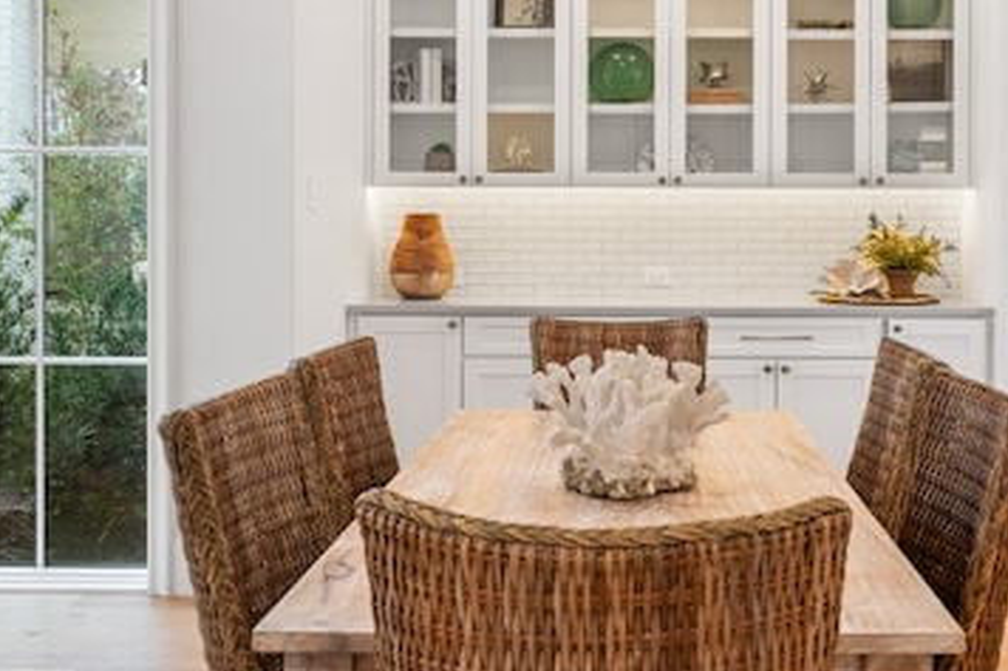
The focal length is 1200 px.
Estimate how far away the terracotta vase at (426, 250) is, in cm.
468.0
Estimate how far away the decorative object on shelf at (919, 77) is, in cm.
475.4
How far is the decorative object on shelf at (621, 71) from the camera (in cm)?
480.5
